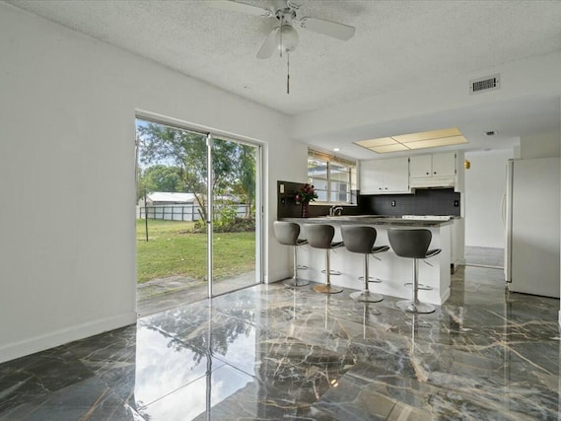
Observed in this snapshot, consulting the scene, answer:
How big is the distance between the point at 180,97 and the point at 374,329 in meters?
3.15

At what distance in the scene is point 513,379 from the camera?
1.83 m

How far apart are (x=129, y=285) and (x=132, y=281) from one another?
4 cm

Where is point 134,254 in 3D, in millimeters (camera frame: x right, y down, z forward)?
(-1457, 445, 2983)

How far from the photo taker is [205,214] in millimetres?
3734

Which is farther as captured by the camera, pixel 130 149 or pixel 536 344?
pixel 130 149

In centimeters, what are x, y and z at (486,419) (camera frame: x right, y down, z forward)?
(107, 109, 148)

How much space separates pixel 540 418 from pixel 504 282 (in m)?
3.34

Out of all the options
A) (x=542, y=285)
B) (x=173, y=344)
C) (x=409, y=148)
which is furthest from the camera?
(x=409, y=148)

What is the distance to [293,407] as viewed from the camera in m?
1.62

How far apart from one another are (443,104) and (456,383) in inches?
113

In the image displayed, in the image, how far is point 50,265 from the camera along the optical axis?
8.03ft

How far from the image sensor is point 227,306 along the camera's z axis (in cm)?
339

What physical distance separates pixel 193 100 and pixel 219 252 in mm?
1918

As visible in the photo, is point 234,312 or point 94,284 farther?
point 234,312

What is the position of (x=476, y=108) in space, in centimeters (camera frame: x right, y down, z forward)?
(224, -116, 326)

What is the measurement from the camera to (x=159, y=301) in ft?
11.6

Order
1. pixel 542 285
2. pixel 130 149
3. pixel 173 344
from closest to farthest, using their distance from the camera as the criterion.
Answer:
pixel 173 344 → pixel 130 149 → pixel 542 285

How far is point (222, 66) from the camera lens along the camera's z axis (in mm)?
3136

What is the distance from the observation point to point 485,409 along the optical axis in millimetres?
1556

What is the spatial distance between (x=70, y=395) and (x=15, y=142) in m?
1.85

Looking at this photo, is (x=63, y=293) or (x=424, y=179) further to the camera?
(x=424, y=179)

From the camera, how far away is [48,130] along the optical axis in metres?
2.44
